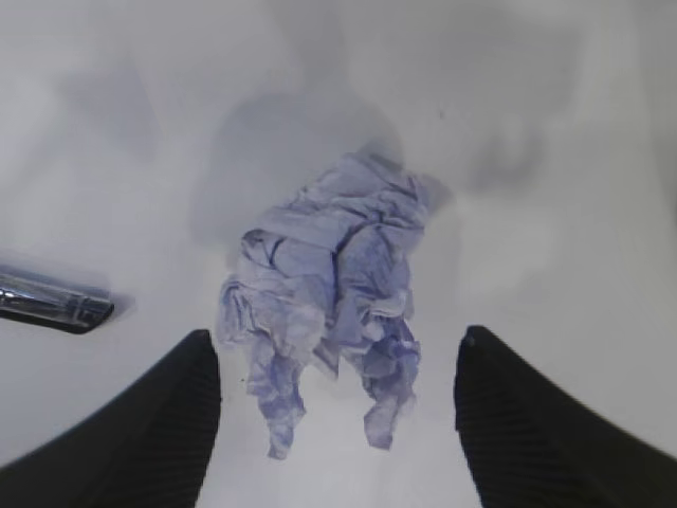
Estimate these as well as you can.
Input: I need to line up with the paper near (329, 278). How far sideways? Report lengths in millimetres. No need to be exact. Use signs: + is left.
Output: 1
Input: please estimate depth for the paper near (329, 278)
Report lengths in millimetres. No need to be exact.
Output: 132
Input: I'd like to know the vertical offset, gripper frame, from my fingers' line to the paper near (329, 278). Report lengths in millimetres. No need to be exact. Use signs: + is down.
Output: -8
